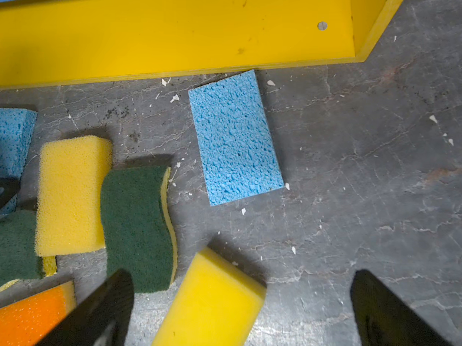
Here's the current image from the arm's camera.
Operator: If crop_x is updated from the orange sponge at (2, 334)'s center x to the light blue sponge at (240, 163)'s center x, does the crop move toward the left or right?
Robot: right
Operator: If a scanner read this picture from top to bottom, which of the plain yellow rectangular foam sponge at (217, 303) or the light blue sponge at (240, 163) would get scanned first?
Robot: the light blue sponge
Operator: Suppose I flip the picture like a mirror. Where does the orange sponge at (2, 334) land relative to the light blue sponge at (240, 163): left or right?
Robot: right
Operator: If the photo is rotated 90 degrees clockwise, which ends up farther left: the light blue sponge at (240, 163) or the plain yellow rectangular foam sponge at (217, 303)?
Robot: the plain yellow rectangular foam sponge
